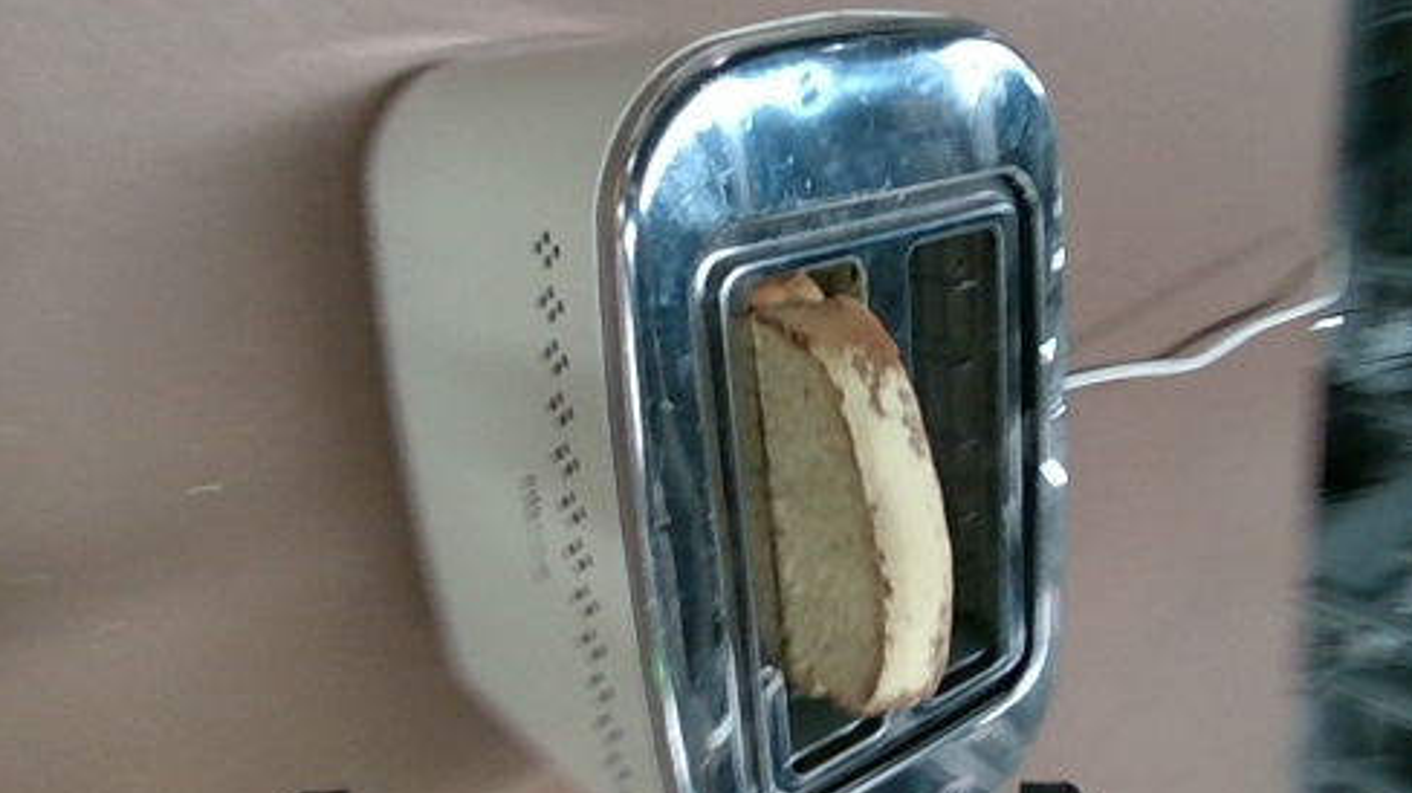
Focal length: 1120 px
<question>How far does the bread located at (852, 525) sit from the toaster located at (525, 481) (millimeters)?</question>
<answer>100 mm.</answer>
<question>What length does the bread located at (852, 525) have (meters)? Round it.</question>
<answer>0.10 m.</answer>
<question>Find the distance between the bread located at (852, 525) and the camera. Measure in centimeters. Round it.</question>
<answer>25 cm.</answer>
